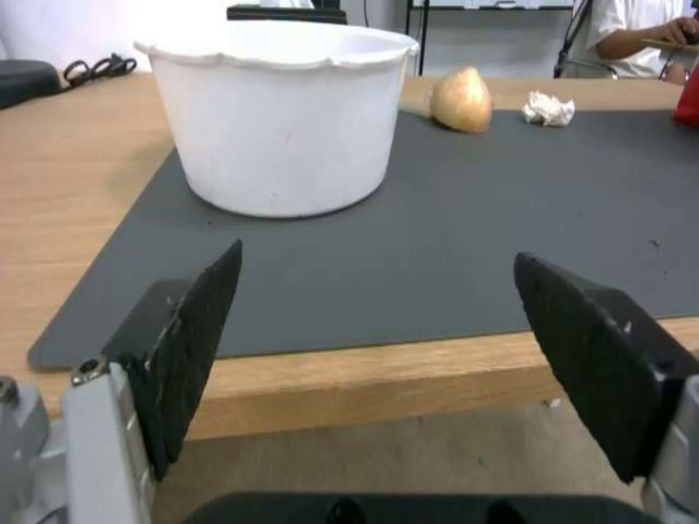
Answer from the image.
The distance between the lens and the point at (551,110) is 47.2 cm.
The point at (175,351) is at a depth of 8.6 cm.
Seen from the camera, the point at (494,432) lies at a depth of 109.0 cm.
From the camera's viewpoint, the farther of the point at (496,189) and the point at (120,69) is the point at (120,69).
